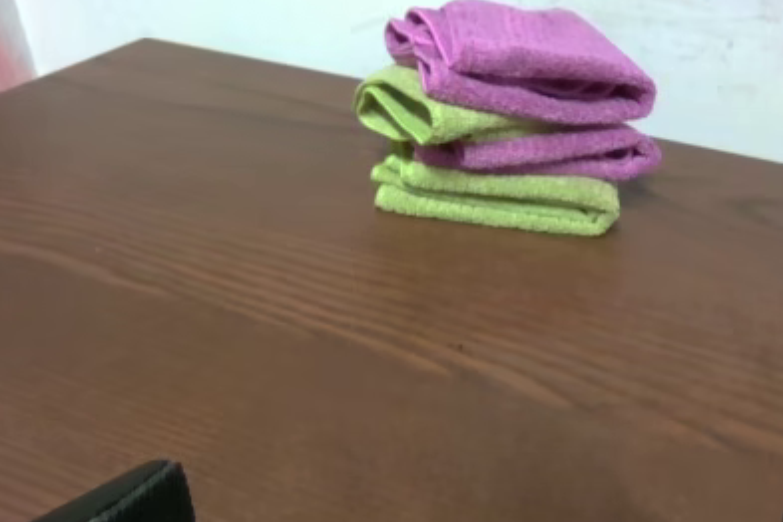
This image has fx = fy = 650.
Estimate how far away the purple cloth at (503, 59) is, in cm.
40.0
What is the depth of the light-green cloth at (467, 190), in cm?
42.7
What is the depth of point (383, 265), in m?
0.389
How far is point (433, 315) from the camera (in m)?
0.357
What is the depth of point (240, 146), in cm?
49.9
